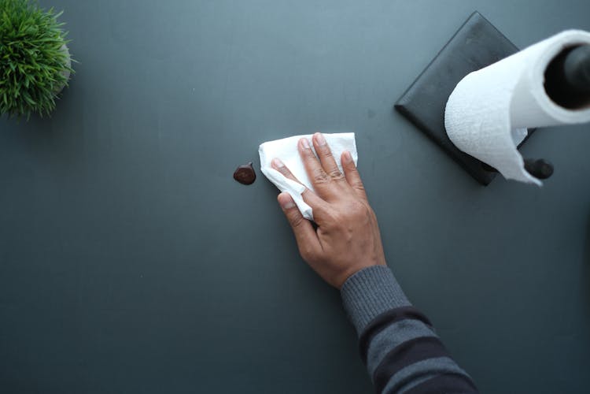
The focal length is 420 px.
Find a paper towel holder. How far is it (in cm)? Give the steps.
Pixel: (443, 83)
Edges: (471, 14), (473, 176)
Size in the image = √((473 − 471)² + (176 − 14)²) = 162 px
Real size ≈ 21.3 cm
Depth = focal length × real size / size in the image = 420 × 21.3 / 162 = 55.2 cm
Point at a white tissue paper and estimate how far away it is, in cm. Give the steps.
Pixel: (296, 163)
Edges: (267, 177), (355, 141)
Size in the image = √((355 − 267)² + (177 − 141)²) = 95 px
Real size ≈ 12.6 cm
Depth = focal length × real size / size in the image = 420 × 12.6 / 95 = 55.7 cm
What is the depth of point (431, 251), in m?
0.570
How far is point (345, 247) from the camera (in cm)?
53.0
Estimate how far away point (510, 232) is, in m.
0.571
